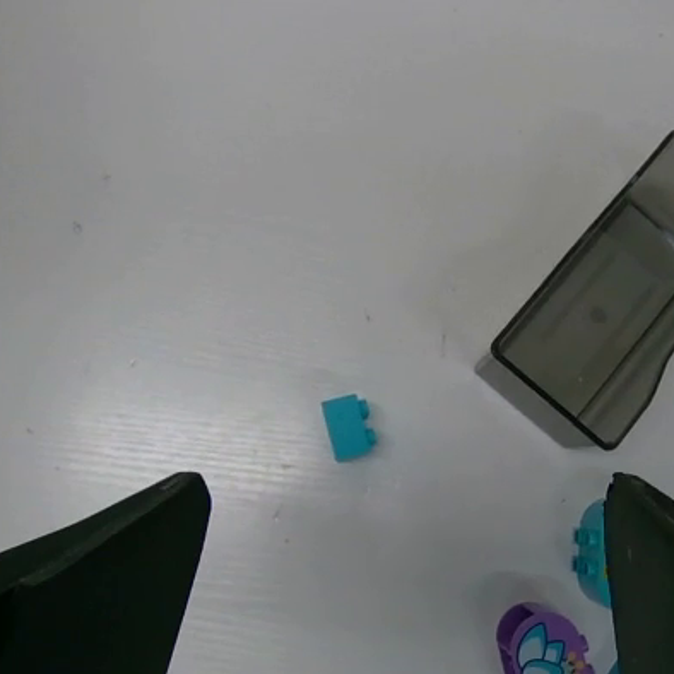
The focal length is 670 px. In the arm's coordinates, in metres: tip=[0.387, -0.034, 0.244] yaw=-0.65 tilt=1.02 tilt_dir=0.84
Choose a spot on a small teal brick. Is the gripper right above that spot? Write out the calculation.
Small teal brick: at (349, 426)
Where the gripper would land: (349, 502)
Gap right in the image: about -0.002 m
Gap up in the image: about 0.039 m
Image right, in the arm's axes = (cos(yaw), sin(yaw)) = (cos(-0.65), sin(-0.65)) = (0.796, -0.605)
Image up, in the arm's axes = (-sin(yaw), cos(yaw)) = (0.605, 0.796)
Move = gap right * image right + gap up * image up = -0.002 * (0.796, -0.605) + 0.039 * (0.605, 0.796) = (0.022, 0.032) m
Goal = tip + move = (0.387, -0.034) + (0.022, 0.032) = (0.409, -0.002) m
Length of the move = sqrt(0.022^2 + 0.032^2) = 0.039 m
Lined up (within 0.02 m)? 0.039 >= 0.02, so no
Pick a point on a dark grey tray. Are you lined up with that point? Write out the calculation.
Dark grey tray: at (635, 291)
Where the gripper would land: (349, 502)
Gap right in the image: about 0.170 m
Gap up in the image: about 0.127 m
Image right, in the arm's axes = (cos(yaw), sin(yaw)) = (cos(-0.65), sin(-0.65)) = (0.796, -0.605)
Image up, in the arm's axes = (-sin(yaw), cos(yaw)) = (0.605, 0.796)
Move = gap right * image right + gap up * image up = 0.170 * (0.796, -0.605) + 0.127 * (0.605, 0.796) = (0.212, -0.002) m
Goal = tip + move = (0.387, -0.034) + (0.212, -0.002) = (0.599, -0.036) m
Length of the move = sqrt(0.212^2 + (-0.002)^2) = 0.212 m
Lined up (within 0.02 m)? 0.212 >= 0.02, so no
